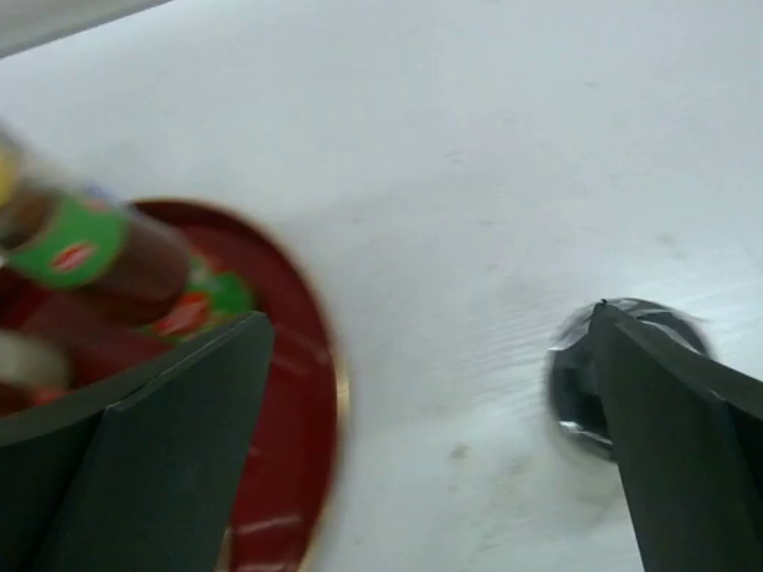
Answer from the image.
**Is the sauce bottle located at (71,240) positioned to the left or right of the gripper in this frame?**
Left

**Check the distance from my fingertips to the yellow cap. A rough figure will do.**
0.16 metres

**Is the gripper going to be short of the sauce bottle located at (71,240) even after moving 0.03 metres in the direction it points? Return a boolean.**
True

